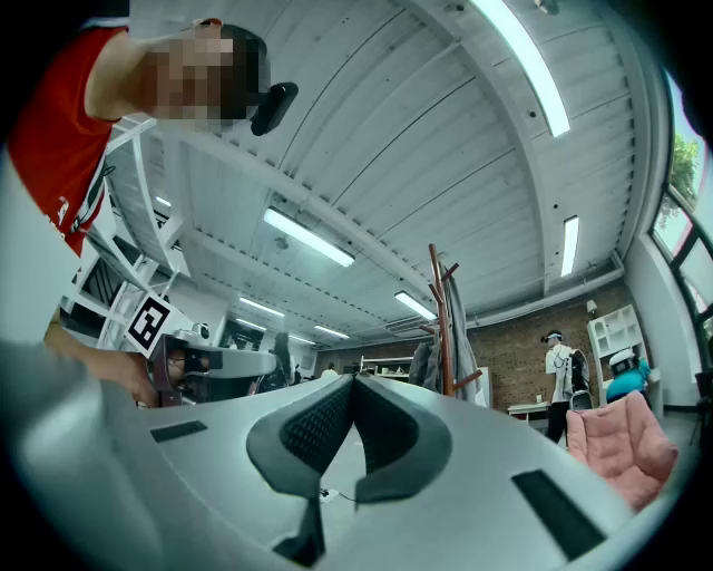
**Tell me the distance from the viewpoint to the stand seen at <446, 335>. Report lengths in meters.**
0.5 meters

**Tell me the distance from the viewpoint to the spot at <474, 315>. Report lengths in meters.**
3.6 meters

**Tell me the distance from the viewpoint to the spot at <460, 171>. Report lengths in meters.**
1.3 meters

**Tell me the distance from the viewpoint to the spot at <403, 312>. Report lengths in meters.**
4.0 meters

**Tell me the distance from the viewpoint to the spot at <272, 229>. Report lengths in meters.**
2.3 meters

